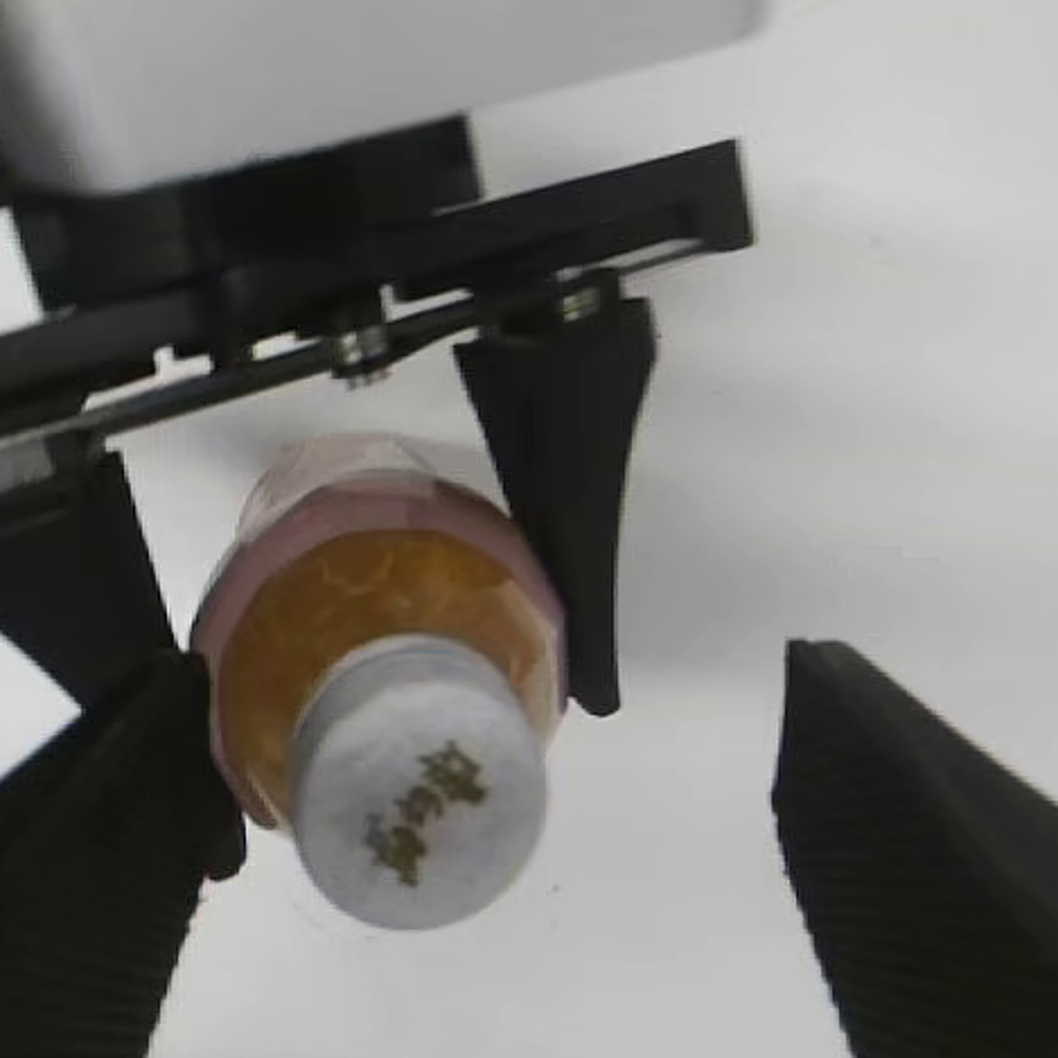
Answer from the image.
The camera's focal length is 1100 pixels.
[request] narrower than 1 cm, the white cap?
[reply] No
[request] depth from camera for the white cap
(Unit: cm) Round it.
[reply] ~12 cm
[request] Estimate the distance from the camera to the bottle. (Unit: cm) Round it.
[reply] ~16 cm
